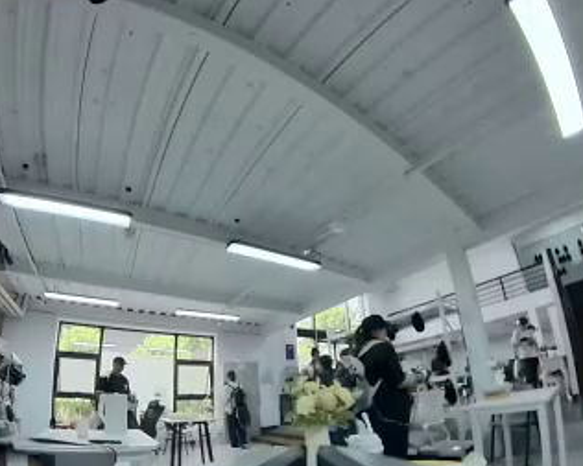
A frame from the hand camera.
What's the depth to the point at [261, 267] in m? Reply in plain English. 4.17m from the camera.
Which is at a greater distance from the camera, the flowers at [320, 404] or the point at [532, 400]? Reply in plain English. The point at [532, 400] is deeper.
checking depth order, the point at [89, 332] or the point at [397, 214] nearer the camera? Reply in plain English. That would be the point at [397, 214].
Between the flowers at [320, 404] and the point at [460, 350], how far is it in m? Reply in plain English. It comes to 3.14m.
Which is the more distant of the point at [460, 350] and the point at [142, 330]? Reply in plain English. That's the point at [142, 330].
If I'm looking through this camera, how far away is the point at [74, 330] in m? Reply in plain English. Its depth is about 4.49m.
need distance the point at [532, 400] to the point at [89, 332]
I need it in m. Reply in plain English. Around 6.57m.
